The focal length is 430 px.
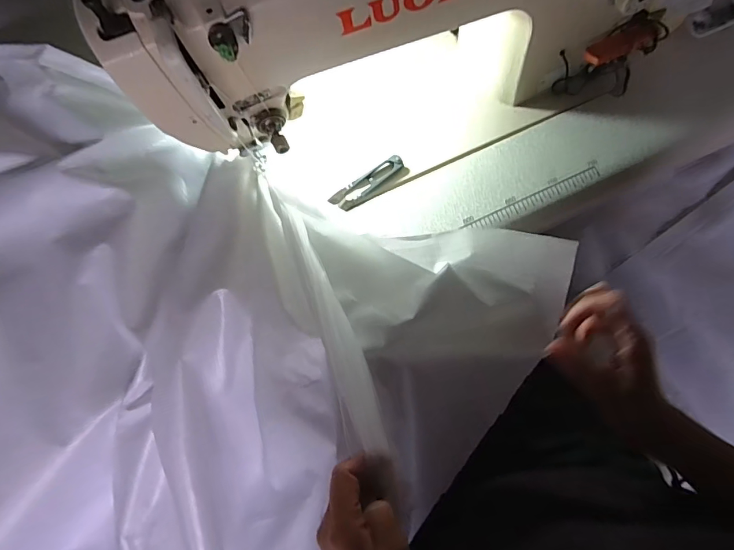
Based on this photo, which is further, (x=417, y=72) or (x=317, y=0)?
(x=417, y=72)

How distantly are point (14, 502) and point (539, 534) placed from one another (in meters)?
0.521

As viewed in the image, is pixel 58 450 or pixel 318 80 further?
pixel 318 80

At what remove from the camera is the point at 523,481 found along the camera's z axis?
456 mm

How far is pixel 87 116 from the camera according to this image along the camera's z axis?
46.2cm

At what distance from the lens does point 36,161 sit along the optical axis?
1.485ft

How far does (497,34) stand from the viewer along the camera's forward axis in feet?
1.546

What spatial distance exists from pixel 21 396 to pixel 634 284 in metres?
0.773

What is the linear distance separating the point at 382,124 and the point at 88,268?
1.122 feet

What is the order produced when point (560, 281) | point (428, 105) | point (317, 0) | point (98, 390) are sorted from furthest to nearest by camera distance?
point (428, 105) → point (98, 390) → point (560, 281) → point (317, 0)

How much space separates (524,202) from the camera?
1.459 feet

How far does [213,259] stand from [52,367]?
179 millimetres

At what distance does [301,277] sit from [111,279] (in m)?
0.183

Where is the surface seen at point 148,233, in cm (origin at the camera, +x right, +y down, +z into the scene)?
(-21.0, -4.1, 44.5)

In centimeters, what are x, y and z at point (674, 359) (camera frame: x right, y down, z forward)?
(48.5, 13.3, 61.7)

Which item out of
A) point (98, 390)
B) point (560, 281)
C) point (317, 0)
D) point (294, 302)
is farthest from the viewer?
point (98, 390)

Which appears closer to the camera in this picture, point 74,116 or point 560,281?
point 560,281

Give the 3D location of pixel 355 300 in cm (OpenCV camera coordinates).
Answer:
(-0.9, 2.5, 42.6)

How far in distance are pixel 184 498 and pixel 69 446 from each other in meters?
0.121

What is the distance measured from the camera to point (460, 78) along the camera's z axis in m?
0.502

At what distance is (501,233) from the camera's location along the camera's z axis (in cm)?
35.9

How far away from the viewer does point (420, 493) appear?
1.352ft

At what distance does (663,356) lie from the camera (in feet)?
2.066
